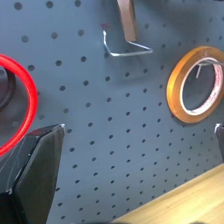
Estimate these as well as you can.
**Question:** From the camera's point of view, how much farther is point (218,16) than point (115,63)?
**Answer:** In this image, point (218,16) is behind point (115,63) by roughly 35 mm.

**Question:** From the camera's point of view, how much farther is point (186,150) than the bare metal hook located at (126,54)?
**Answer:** In this image, point (186,150) is behind the bare metal hook located at (126,54) by roughly 117 mm.

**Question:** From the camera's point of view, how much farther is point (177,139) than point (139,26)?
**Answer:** In this image, point (177,139) is behind point (139,26) by roughly 97 mm.

